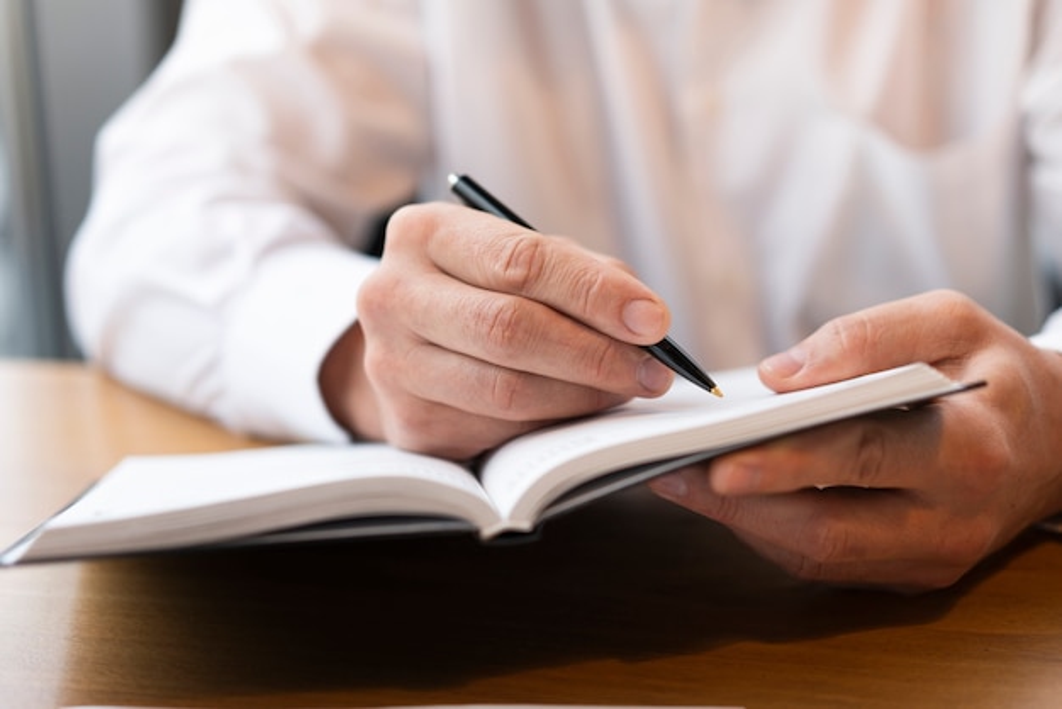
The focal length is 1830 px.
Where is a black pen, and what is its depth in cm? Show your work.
Pixel: (657, 351)
Edge pixels: (450, 175), (718, 396)
Size in pixels = sqrt((718 - 450)^2 + (396 - 175)^2) = 347 px
Physical size ≈ 12.3 cm
Distance from the camera = focal length * physical size / size in pixels = 1830 * 12.3 / 347 = 64.9 cm
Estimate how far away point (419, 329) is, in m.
0.68
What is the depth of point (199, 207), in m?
0.96
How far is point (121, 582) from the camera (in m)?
0.67
